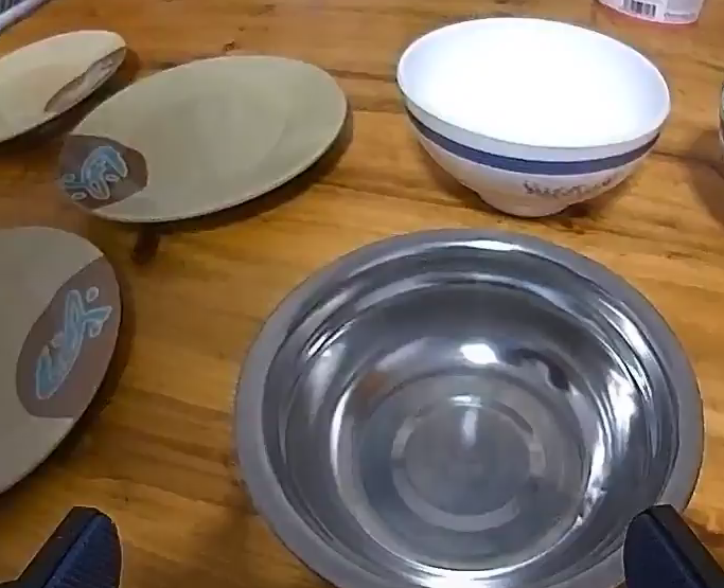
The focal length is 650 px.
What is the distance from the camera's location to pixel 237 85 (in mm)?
353

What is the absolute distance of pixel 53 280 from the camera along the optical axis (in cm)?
26.4

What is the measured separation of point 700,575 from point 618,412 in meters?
0.115

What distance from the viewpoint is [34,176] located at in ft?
1.111

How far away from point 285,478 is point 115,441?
8.6 cm

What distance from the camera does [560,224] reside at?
0.901ft

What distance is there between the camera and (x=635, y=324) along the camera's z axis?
18.9 cm

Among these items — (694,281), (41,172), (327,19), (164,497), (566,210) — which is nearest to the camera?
(164,497)

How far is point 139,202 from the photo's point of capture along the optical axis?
28.2 centimetres

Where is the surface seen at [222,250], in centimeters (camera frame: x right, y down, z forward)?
(-6.1, -1.9, 27.9)

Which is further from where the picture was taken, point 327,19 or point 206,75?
point 327,19

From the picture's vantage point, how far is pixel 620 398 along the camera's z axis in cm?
18.8

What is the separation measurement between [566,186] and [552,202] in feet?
0.070

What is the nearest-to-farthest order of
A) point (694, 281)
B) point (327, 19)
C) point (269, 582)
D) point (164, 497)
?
point (269, 582) < point (164, 497) < point (694, 281) < point (327, 19)

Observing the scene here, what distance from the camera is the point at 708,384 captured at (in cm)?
21.3

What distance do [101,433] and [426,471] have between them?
11.7 centimetres

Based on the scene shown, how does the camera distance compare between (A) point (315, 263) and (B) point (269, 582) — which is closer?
(B) point (269, 582)

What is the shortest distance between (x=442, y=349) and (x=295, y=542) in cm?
9.7

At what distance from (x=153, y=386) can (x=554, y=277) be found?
148 mm

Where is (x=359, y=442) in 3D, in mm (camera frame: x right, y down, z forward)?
(-1, 47, 204)

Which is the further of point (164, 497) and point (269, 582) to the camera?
point (164, 497)

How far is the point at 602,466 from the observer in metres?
0.186

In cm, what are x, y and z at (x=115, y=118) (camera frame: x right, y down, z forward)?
(-13.9, -10.0, 33.9)
